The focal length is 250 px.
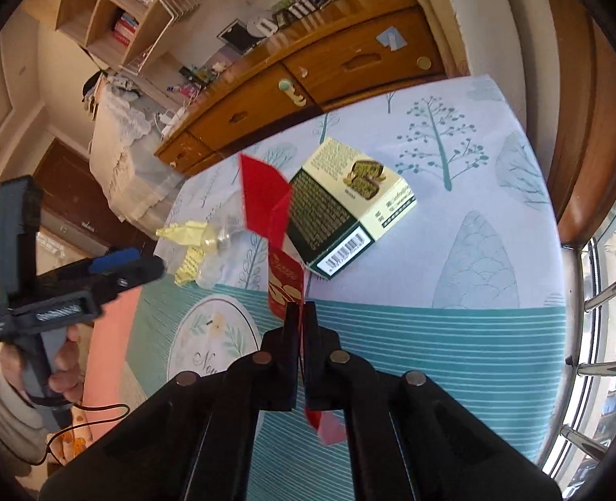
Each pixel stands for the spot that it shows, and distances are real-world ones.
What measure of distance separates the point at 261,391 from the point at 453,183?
7.20 inches

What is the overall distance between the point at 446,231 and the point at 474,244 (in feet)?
0.07

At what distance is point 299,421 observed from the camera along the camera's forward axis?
0.503 ft

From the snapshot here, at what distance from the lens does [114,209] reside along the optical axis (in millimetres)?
1766

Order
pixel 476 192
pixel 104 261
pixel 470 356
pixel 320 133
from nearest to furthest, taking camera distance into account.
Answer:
pixel 470 356 → pixel 476 192 → pixel 104 261 → pixel 320 133

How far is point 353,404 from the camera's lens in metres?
0.06

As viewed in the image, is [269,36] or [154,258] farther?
[269,36]

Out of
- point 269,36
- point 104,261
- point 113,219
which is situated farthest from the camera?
point 113,219

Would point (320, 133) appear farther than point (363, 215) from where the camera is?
Yes

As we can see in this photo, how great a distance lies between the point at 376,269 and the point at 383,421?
13.1 centimetres

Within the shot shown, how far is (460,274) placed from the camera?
13.6 cm

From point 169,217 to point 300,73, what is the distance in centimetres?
45.3

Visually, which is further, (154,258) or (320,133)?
(320,133)

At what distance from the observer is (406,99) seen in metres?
0.23

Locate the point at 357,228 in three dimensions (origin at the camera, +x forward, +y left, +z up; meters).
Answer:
(0.164, -0.033, 0.014)

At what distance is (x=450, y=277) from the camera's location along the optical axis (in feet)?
0.46

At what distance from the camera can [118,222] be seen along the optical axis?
9.220 feet

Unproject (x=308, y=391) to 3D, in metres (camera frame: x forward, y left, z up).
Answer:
(0.070, -0.001, -0.045)

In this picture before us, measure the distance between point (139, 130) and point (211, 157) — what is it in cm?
53.5

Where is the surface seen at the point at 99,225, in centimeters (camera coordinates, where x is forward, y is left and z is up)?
(259.7, 297.8, 32.0)

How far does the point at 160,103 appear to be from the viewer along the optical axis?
92.3 cm

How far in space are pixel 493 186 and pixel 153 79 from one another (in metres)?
1.37

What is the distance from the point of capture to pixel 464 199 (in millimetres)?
152
